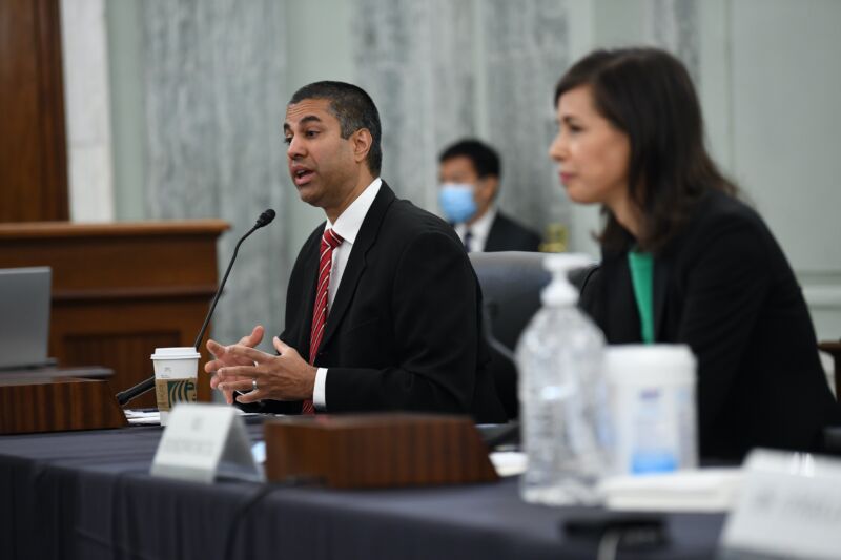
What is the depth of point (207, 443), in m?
4.472
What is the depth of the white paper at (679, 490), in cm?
410.2
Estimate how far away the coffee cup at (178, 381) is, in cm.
521.3
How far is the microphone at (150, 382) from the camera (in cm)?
543.6
